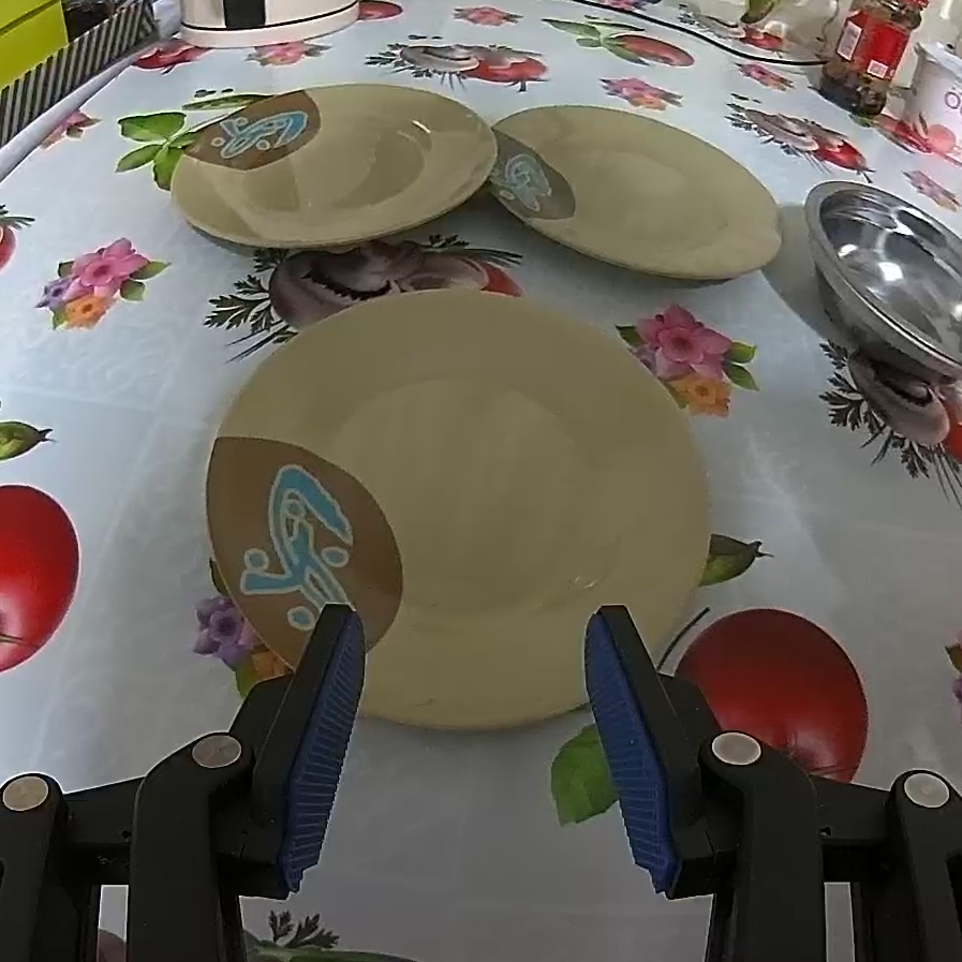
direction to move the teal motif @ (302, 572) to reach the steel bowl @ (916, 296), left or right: right
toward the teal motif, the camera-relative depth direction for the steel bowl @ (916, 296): closer
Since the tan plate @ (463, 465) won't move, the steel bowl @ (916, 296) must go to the left in the image to meet it.
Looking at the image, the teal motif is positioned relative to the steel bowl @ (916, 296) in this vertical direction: down.
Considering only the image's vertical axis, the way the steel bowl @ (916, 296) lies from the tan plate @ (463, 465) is up.
